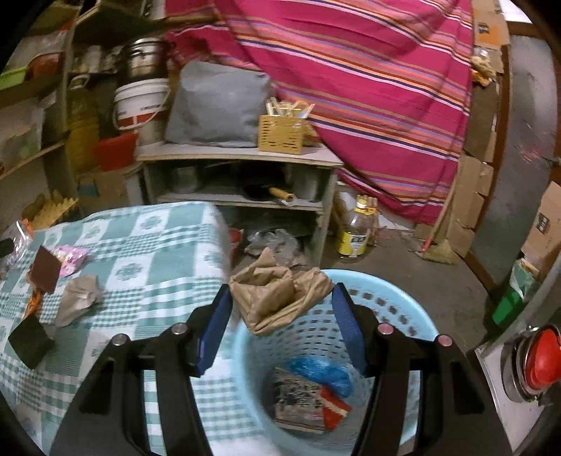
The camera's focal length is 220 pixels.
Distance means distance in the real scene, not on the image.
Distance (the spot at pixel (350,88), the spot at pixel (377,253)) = 92.3cm.
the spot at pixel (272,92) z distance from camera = 69.5cm.
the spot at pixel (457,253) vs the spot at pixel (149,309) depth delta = 94.8cm.
